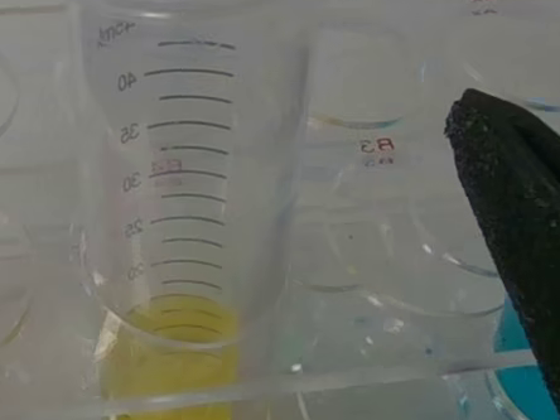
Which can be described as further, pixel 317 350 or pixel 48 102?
pixel 48 102

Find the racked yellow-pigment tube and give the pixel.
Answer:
[188, 250]

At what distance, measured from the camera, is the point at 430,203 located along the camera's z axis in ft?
0.716

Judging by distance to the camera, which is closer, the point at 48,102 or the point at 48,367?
the point at 48,367

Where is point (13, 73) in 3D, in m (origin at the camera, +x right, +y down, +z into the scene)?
(-0.075, -0.038, 0.220)

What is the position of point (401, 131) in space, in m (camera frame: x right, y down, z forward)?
(0.032, -0.021, 0.232)

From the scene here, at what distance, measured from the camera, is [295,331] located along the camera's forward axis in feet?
0.621

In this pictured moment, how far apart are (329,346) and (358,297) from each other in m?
0.015

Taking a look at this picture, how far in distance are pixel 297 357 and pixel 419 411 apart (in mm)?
27

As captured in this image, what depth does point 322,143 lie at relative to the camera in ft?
0.736

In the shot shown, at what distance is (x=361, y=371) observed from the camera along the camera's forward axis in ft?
0.608

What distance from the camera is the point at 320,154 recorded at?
0.222m

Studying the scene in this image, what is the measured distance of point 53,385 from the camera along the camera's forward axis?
167 millimetres

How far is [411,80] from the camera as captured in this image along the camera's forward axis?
0.803 feet

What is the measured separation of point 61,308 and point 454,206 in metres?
0.102

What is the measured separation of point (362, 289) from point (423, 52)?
0.285ft

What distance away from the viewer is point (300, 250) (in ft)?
0.662
